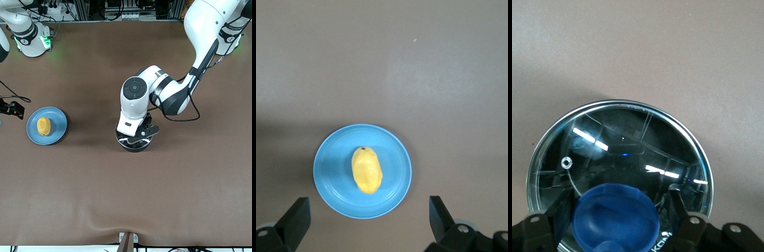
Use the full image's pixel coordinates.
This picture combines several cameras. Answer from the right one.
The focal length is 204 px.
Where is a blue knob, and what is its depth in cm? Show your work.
Position in the image: (616, 212)
Edges: (572, 217), (659, 217)
Apparent size = 659 - 572 = 87 px
True size ≈ 6.0 cm
Depth = focal length * true size / apparent size = 204 * 6.0 / 87 = 14.1 cm
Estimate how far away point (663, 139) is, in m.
0.20
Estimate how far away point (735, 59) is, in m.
0.25
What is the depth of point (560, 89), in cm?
25.7
